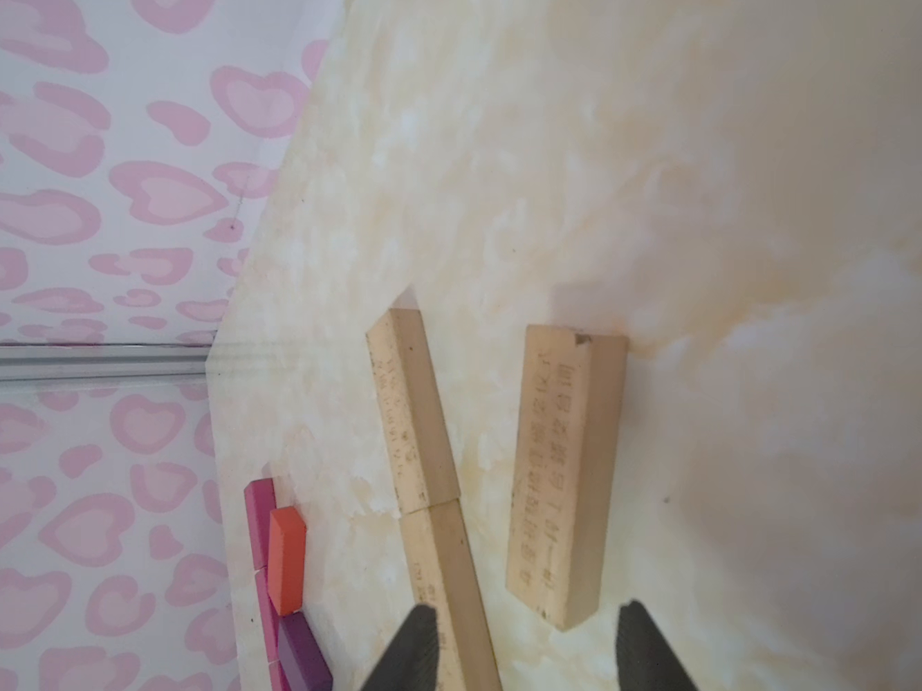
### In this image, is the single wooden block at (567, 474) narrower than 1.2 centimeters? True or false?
False.

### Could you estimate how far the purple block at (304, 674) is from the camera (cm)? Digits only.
28.5

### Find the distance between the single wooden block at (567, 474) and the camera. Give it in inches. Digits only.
4.8

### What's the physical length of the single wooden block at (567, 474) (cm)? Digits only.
7.5

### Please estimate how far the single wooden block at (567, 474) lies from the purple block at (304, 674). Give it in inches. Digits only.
10.4

